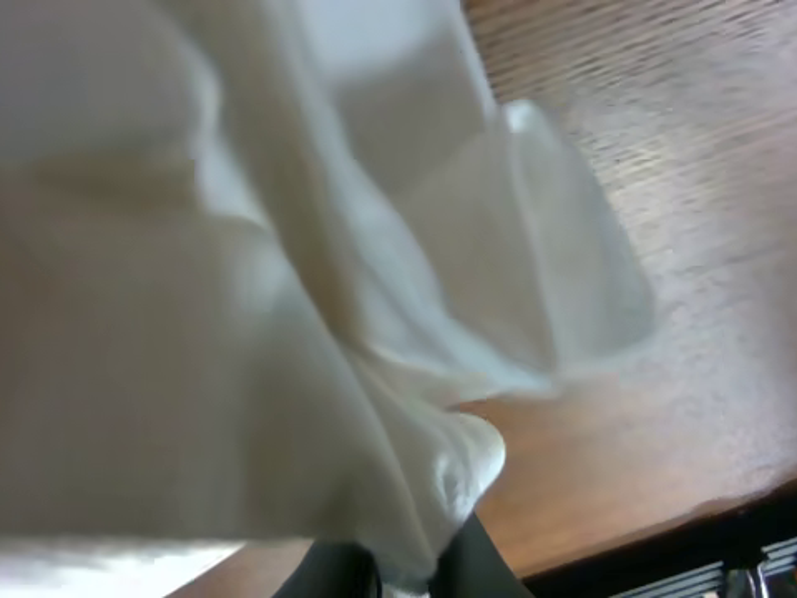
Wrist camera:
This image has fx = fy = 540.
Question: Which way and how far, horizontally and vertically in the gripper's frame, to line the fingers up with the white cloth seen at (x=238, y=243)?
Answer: Left 3.4 centimetres, up 3.5 centimetres

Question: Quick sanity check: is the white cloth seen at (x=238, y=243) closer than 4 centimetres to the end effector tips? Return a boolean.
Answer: False

